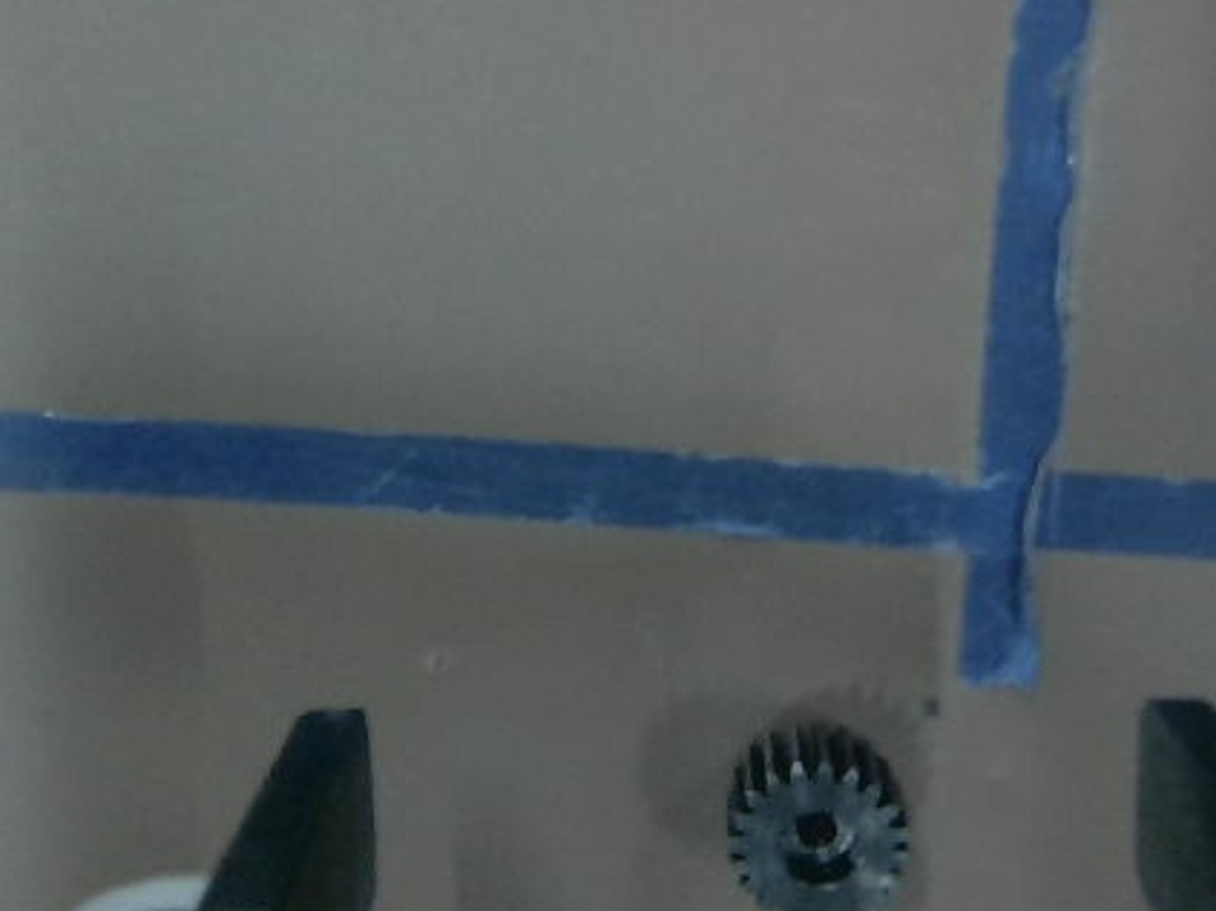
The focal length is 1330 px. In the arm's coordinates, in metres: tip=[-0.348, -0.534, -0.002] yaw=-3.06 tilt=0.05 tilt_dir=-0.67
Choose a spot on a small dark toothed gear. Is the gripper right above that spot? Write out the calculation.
Small dark toothed gear: at (817, 823)
Spot straight below the gripper: (744, 707)
Offset right in the picture ≈ 0.008 m
Offset up in the picture ≈ -0.012 m
Picture right, in the arm's axes = (cos(yaw), sin(yaw)) = (cos(-3.06), sin(-3.06)) = (-0.997, -0.082)
Picture up, in the arm's axes = (-sin(yaw), cos(yaw)) = (0.082, -0.997)
Move = offset right × picture right + offset up × picture up = 0.008 × (-0.997, -0.082) + (-0.012) × (0.082, -0.997) = (-0.009, 0.011) m
New position = tip + move = (-0.348, -0.534) + (-0.009, 0.011) = (-0.357, -0.523) m
Length of the move = √((-0.009)² + 0.011²) = 0.014 m
Lined up (within 0.02 m)? 0.014 < 0.02, so yes
